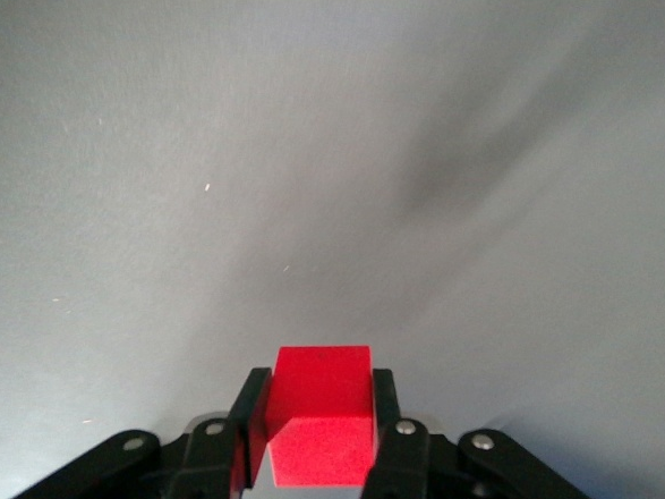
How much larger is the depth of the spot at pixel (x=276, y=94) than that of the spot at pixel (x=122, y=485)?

4.7 inches

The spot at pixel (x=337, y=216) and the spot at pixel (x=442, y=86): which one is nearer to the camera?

The spot at pixel (x=442, y=86)

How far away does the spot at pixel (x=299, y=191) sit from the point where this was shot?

9.8 inches

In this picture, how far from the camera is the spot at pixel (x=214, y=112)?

8.9 inches

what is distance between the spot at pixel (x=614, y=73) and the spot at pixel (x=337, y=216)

6.2 inches

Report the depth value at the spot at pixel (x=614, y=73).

8.2 inches

